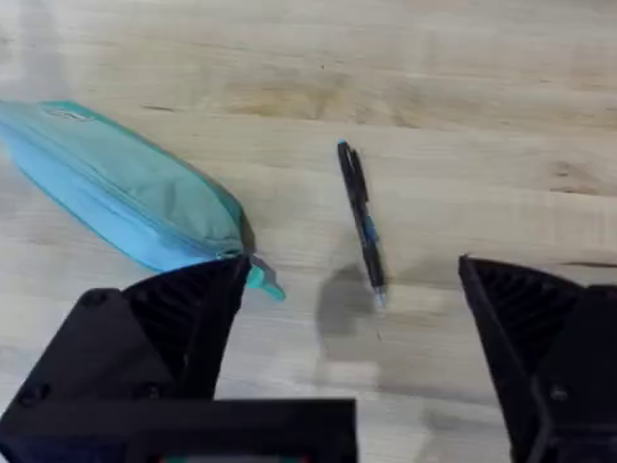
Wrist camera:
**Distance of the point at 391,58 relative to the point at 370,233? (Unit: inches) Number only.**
6.3

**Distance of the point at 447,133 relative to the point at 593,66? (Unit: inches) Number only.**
5.5

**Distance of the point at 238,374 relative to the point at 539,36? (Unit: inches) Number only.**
15.5

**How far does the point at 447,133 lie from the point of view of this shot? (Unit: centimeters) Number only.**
40.1

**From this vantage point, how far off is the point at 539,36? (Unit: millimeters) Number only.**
398

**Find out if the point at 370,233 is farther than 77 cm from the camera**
No.

